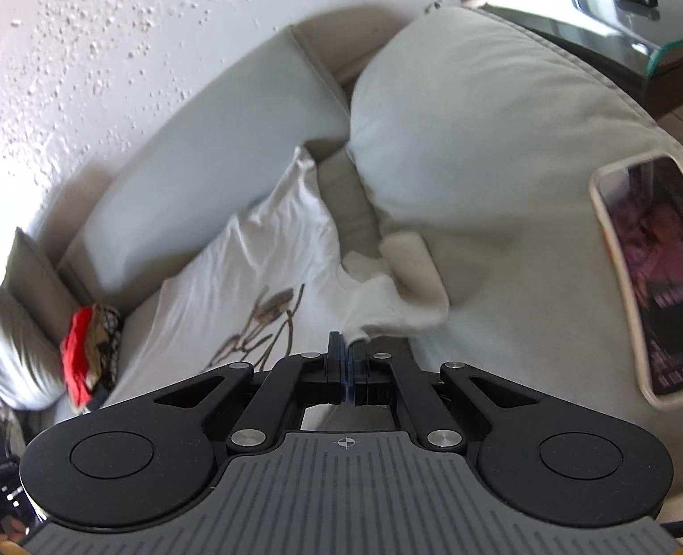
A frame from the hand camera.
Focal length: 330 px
How much distance separates the camera from the spot at <63, 248>? About 0.812 m from the camera.
How much distance separates the camera from the spot at <438, 255>? About 0.297 m from the camera.
How much distance separates the camera from the spot at <514, 95>? About 0.257 m from the camera.
How much distance separates the camera from the spot at <136, 65>? About 0.518 m from the camera.
How much distance separates the camera from the spot at <279, 545>? About 0.035 m from the camera.
How much distance separates the camera from the spot at <173, 94>? About 0.594 m from the camera.
Find the distance between the spot at <83, 426> and the camera. Maybe 0.052 m.
The spot at <173, 94> and the spot at <83, 426>: distance? About 0.769 m apart.
